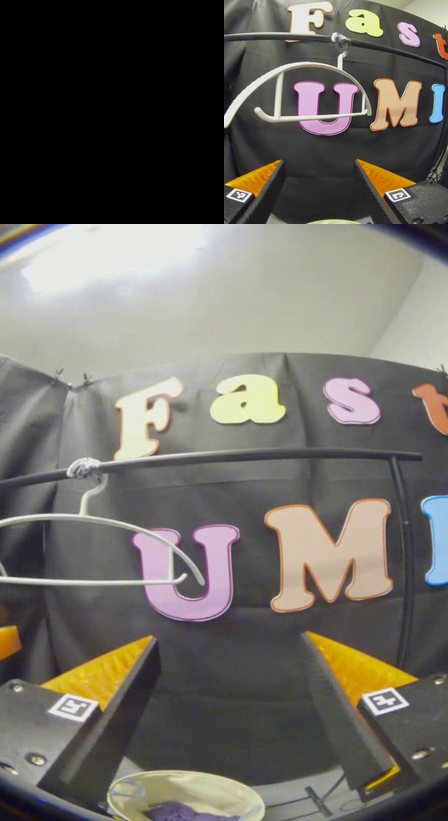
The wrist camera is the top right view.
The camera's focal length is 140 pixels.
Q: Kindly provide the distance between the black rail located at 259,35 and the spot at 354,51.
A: I get 20.3 inches.
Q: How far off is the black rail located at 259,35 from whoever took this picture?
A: Approximately 7.4 inches.
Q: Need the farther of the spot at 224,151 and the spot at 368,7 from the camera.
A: The spot at 368,7 is further away.
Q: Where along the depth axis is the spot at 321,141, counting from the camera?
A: Around 25.0 inches.
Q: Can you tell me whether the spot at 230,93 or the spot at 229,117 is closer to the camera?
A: The spot at 229,117, by the look of it.
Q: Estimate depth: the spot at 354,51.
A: 24.1 inches from the camera.
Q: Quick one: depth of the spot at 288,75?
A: It's about 22.9 inches away.
